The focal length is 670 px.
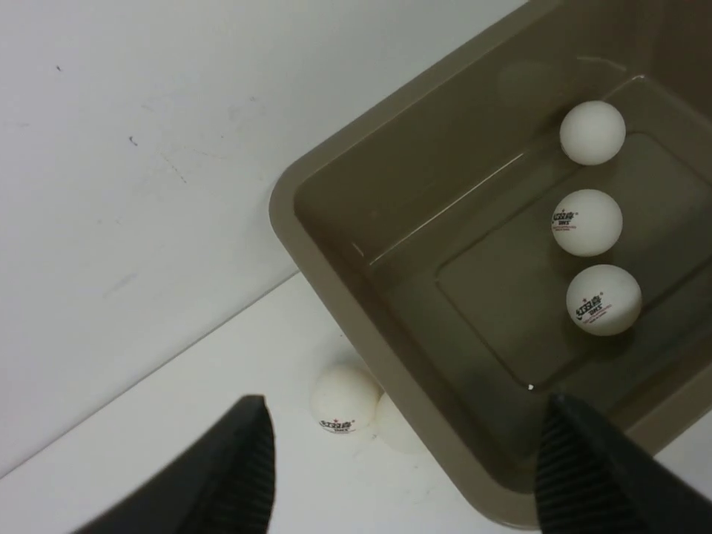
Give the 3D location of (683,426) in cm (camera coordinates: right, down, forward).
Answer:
(13.6, 6.6, 27.2)

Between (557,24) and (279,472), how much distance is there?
30.5 centimetres

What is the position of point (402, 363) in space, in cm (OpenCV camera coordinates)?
(2.1, 4.4, 30.4)

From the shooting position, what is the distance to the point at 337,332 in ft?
1.39

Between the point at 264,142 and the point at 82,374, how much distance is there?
0.581ft

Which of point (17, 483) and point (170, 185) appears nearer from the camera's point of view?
point (170, 185)

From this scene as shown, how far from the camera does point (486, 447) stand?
0.34 metres

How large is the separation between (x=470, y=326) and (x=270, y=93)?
7.05 inches

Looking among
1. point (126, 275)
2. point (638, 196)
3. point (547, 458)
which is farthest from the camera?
point (638, 196)

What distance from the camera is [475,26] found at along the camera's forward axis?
0.38 m

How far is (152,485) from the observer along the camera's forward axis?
8.6 centimetres

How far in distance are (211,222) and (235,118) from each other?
0.07 meters

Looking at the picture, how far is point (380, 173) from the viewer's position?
390 mm

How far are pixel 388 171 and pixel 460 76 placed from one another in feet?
0.22

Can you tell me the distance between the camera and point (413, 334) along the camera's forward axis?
406 millimetres

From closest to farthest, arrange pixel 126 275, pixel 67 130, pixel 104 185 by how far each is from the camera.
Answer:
pixel 67 130
pixel 104 185
pixel 126 275

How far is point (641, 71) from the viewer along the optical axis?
451mm

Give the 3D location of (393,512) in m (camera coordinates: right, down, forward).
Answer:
(0.021, 0.134, 0.364)

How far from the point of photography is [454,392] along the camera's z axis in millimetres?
384

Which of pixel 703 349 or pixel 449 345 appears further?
pixel 449 345

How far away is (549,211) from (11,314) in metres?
0.31

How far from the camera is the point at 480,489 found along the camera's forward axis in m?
0.27

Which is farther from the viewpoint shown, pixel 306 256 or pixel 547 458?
pixel 306 256
